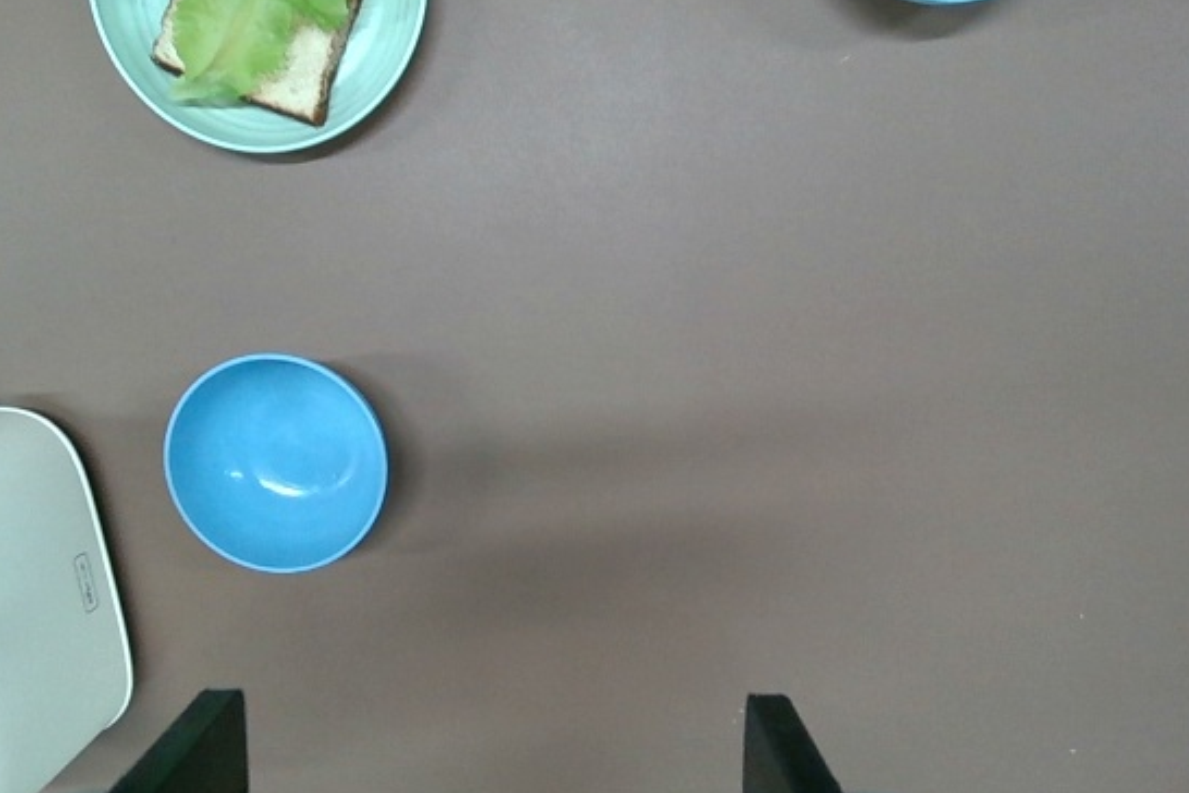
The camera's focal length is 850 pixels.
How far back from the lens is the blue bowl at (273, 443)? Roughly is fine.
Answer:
Roughly 21 in from the viewpoint.
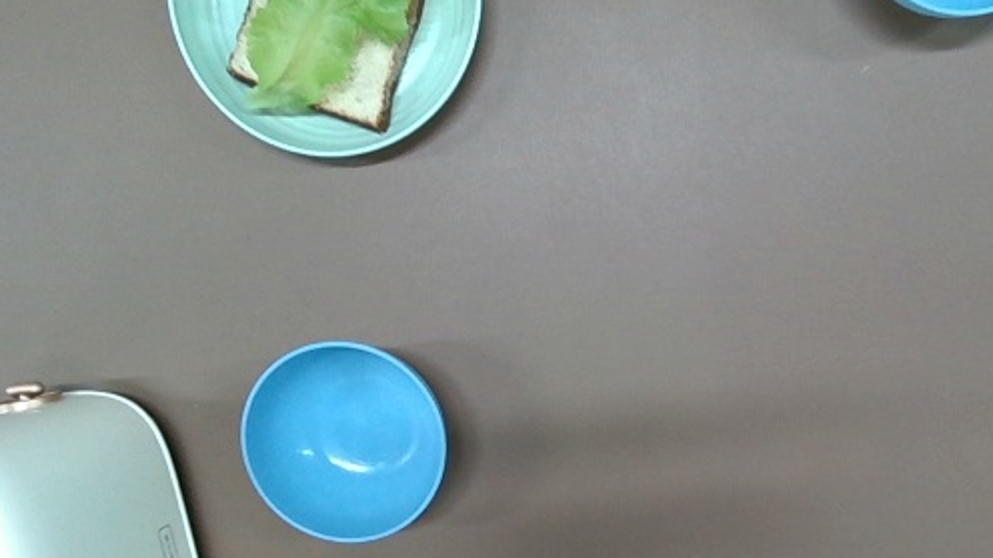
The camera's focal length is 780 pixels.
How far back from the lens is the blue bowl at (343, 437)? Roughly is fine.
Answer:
Roughly 22 in from the viewpoint.
